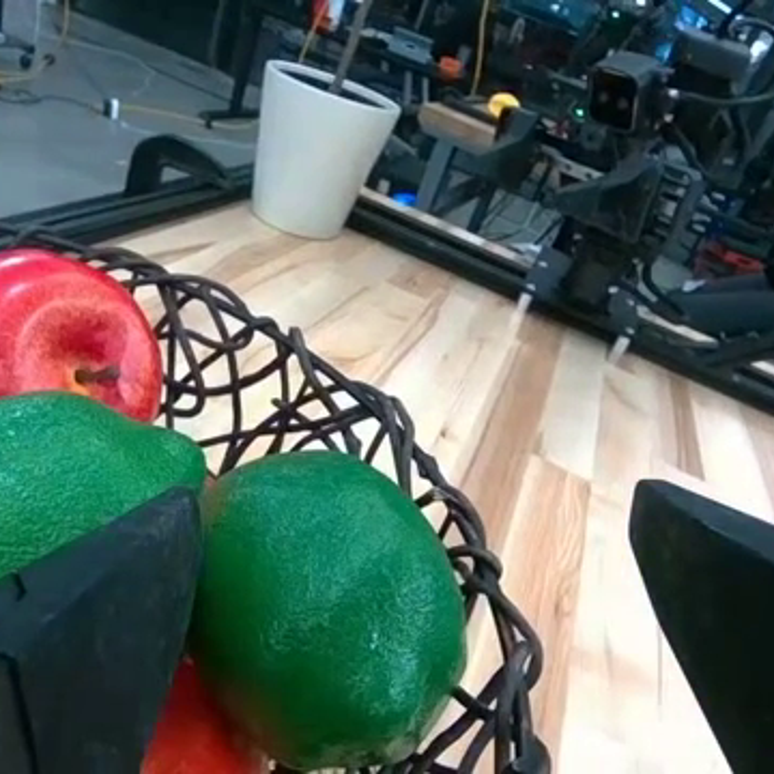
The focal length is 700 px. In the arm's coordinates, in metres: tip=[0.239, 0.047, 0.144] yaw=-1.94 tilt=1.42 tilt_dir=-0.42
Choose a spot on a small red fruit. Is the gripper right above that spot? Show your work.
Small red fruit: pixel (196, 740)
Spot straight below the gripper: (360, 630)
Offset right in the image ≈ -0.020 m
Offset up in the image ≈ -0.003 m
Image right, in the arm's axes = (cos(yaw), sin(yaw)) = (cos(-1.94), sin(-1.94)) = (-0.361, -0.933)
Image up, in the arm's axes = (-sin(yaw), cos(yaw)) = (0.933, -0.361)
Move = offset right × image right + offset up × image up = -0.020 × (-0.361, -0.933) + (-0.003) × (0.933, -0.361) = (0.004, 0.020) m
Goal = tip + move = (0.239, 0.047) + (0.004, 0.020) = (0.243, 0.067) m
Length of the move = √(0.004² + 0.020²) = 0.02040 m
Lined up (within 0.02 m)? 0.02040 ≥ 0.02, so no
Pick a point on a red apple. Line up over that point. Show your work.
Red apple: pixel (29, 325)
Spot straight below the gripper: (360, 630)
Offset right in the image ≈ -0.096 m
Offset up in the image ≈ 0.101 m
Image right, in the arm's axes = (cos(yaw), sin(yaw)) = (cos(-1.94), sin(-1.94)) = (-0.361, -0.933)
Image up, in the arm's axes = (-sin(yaw), cos(yaw)) = (0.933, -0.361)
Move = offset right × image right + offset up × image up = -0.096 × (-0.361, -0.933) + 0.101 × (0.933, -0.361) = (0.129, 0.053) m
Goal = tip + move = (0.239, 0.047) + (0.129, 0.053) = (0.368, 0.100) m
Length of the move = √(0.129² + 0.053²) = 0.139 m
Lined up before moving (within 0.02 m)? 0.139 ≥ 0.02, so no
